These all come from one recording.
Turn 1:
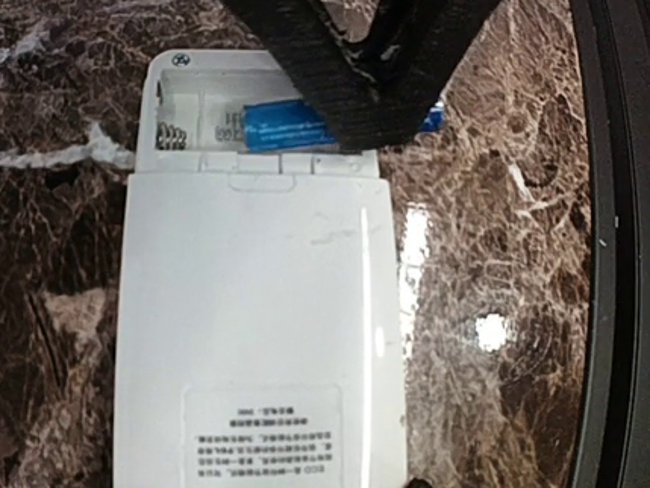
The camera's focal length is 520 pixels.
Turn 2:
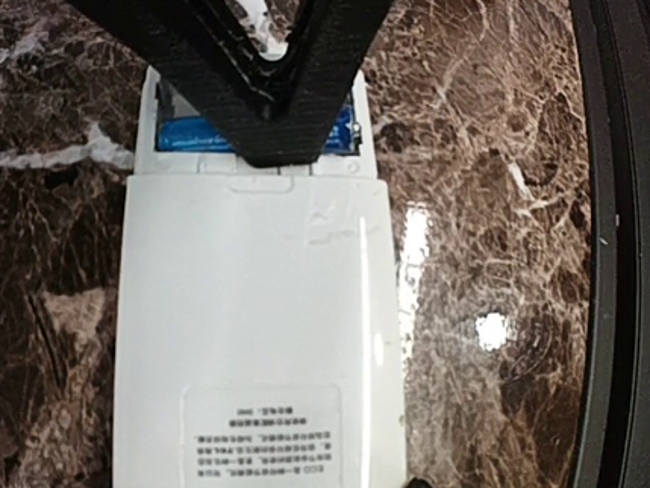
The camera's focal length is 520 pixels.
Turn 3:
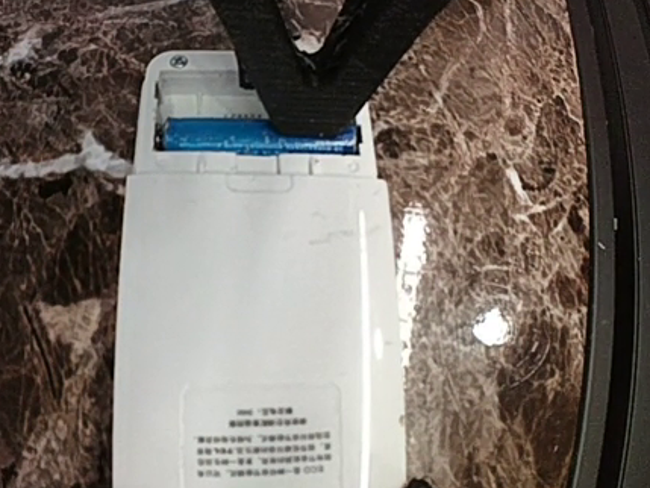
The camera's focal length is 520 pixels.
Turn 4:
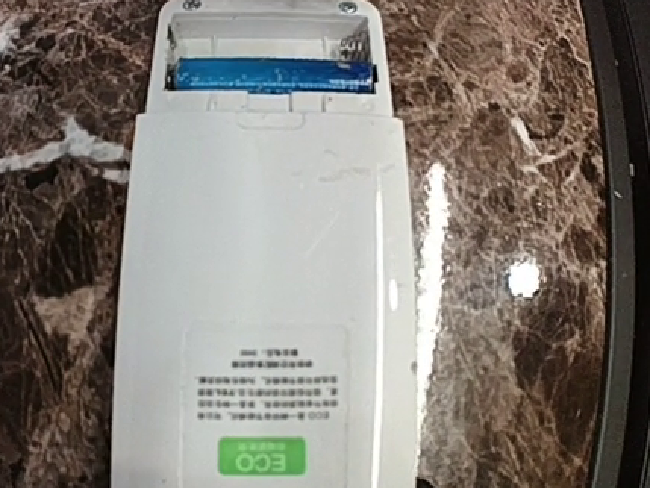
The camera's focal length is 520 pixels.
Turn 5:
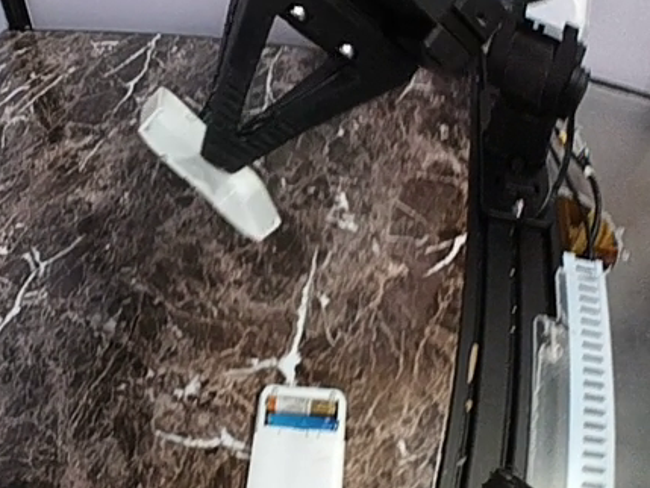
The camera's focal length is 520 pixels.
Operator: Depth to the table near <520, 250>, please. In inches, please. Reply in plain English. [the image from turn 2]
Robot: Along the camera's viewing axis, the table near <520, 250> is 5.2 inches out.
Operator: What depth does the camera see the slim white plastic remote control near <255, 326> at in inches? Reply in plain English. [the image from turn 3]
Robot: The range from the camera to the slim white plastic remote control near <255, 326> is 3.7 inches.
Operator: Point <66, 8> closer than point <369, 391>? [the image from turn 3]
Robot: No
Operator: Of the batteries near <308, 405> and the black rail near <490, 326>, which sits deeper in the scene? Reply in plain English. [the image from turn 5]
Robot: Between the batteries near <308, 405> and the black rail near <490, 326>, the more distant from the lens is the black rail.
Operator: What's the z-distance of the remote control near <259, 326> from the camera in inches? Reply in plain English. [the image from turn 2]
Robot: The remote control near <259, 326> appears at a camera distance of 3.7 inches.
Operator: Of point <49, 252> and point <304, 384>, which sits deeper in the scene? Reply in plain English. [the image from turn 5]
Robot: Between point <49, 252> and point <304, 384>, the object deeper in the scene is point <49, 252>.
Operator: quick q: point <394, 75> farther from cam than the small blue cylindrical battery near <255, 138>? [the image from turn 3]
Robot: Yes
